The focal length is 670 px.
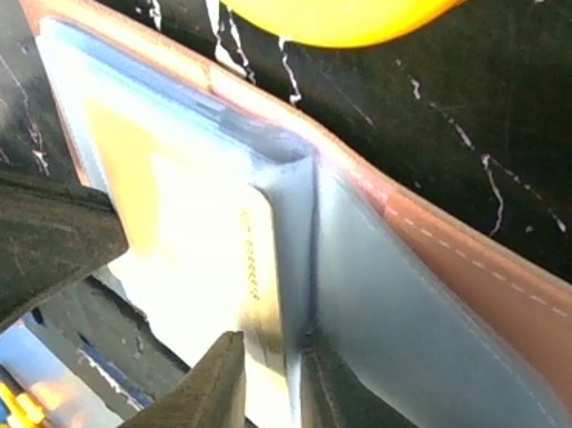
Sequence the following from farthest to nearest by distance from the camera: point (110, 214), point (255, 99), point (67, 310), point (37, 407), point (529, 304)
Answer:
point (37, 407) > point (67, 310) > point (110, 214) > point (255, 99) > point (529, 304)

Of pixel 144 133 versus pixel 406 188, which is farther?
pixel 144 133

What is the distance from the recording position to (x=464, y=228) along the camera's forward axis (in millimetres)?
99

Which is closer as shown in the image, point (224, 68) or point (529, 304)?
point (529, 304)

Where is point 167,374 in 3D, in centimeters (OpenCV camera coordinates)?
(-5.1, 6.8, 27.9)

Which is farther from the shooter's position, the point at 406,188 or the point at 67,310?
the point at 67,310

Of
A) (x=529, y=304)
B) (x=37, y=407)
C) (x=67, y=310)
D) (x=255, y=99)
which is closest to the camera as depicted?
(x=529, y=304)

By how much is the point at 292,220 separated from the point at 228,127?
0.065 ft

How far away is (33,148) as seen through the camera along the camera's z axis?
0.755 ft

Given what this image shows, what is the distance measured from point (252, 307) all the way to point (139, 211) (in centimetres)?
3.6

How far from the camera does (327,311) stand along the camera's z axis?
0.433 feet

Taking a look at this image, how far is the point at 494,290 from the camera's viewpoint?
9.8cm

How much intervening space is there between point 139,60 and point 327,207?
4.9cm

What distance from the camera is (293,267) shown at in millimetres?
125

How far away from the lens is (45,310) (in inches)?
14.61

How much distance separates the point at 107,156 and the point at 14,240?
0.091 ft

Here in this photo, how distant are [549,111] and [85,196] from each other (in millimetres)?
116

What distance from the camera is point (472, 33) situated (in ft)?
0.275

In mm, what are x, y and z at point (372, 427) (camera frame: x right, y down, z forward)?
(11, 28, 87)

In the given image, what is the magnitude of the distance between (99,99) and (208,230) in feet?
0.116

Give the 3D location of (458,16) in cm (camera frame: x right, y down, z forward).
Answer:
(2.1, -2.4, 8.4)

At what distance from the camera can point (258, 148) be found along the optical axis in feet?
0.373

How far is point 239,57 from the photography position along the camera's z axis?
0.394ft
